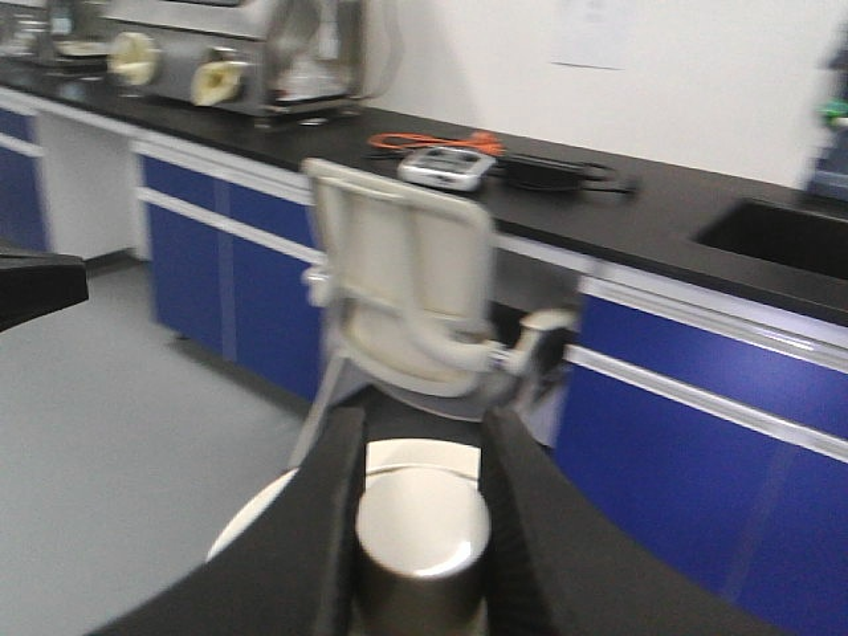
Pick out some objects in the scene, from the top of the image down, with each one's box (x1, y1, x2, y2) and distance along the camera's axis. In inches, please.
grey metal machine: [105, 0, 362, 117], 70.2 in
black cable: [352, 0, 405, 101], 82.1 in
orange cable: [368, 131, 505, 156], 68.6 in
blue cabinet: [0, 146, 48, 250], 101.9 in
white multimeter: [398, 147, 496, 192], 55.0 in
blue cabinet: [142, 156, 321, 399], 72.7 in
beige folding chair: [290, 159, 574, 465], 46.1 in
blue cabinet: [554, 282, 848, 636], 44.9 in

